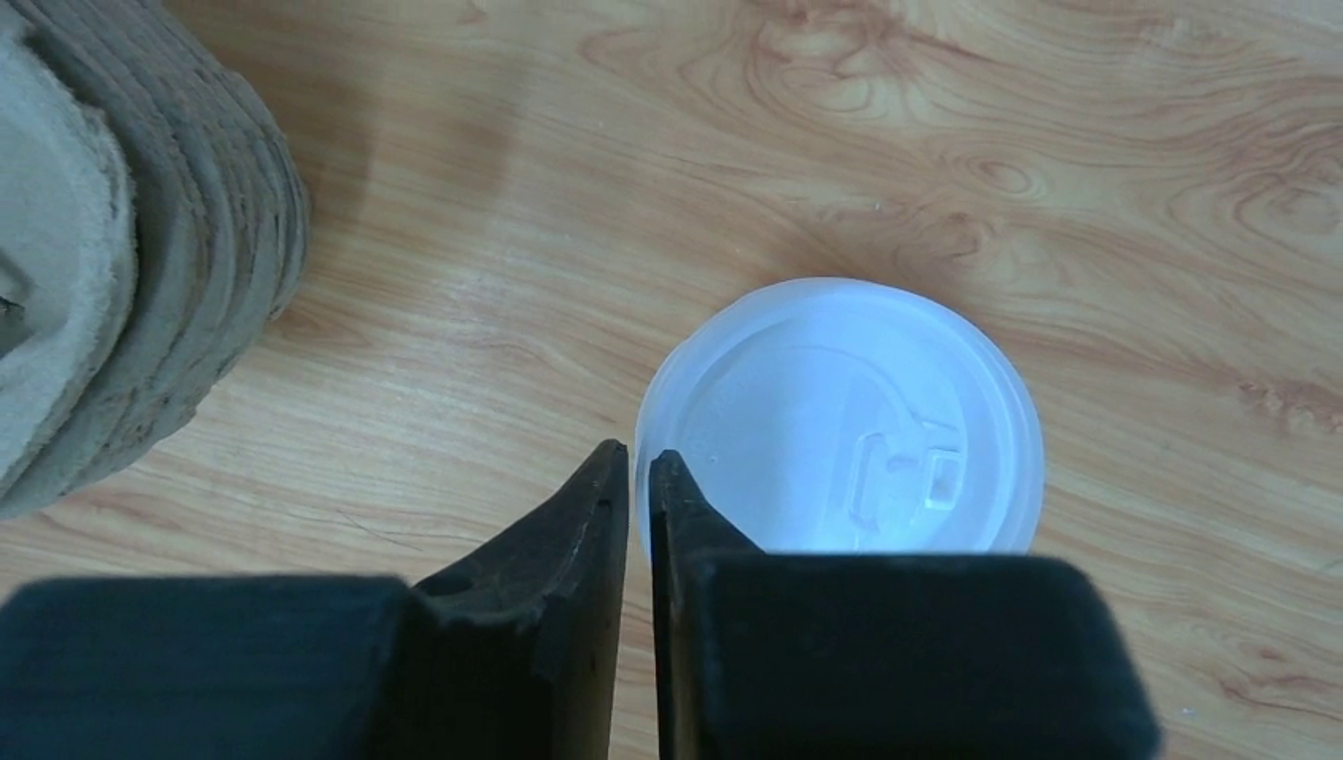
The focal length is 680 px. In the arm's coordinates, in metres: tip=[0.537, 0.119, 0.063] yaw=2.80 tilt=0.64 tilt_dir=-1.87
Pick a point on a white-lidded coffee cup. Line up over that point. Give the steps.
White-lidded coffee cup: at (840, 418)
Going straight down, the gripper lands at: (649, 406)
Offset right in the image ≈ 0.046 m
Offset up in the image ≈ 0.006 m
Image right, in the arm's axes = (cos(yaw), sin(yaw)) = (cos(2.80), sin(2.80)) = (-0.942, 0.335)
Image up, in the arm's axes = (-sin(yaw), cos(yaw)) = (-0.335, -0.942)
Move = offset right × image right + offset up × image up = 0.046 × (-0.942, 0.335) + 0.006 × (-0.335, -0.942) = (-0.045, 0.010) m
Target = tip + move = (0.537, 0.119) + (-0.045, 0.010) = (0.492, 0.129) m
Length of the move = √((-0.045)² + 0.010²) = 0.046 m
Lined up before moving (within 0.02 m)? 0.046 ≥ 0.02, so no
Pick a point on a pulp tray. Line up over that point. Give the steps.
Pulp tray: at (144, 255)
Going straight down, the gripper lands at: (649, 406)
Offset right in the image ≈ -0.076 m
Offset up in the image ≈ 0.046 m
Image right, in the arm's axes = (cos(yaw), sin(yaw)) = (cos(2.80), sin(2.80)) = (-0.942, 0.335)
Image up, in the arm's axes = (-sin(yaw), cos(yaw)) = (-0.335, -0.942)
Move = offset right × image right + offset up × image up = -0.076 × (-0.942, 0.335) + 0.046 × (-0.335, -0.942) = (0.056, -0.069) m
Target = tip + move = (0.537, 0.119) + (0.056, -0.069) = (0.593, 0.050) m
Length of the move = √(0.056² + (-0.069)²) = 0.089 m
Lined up before moving (within 0.02 m)? 0.089 ≥ 0.02, so no
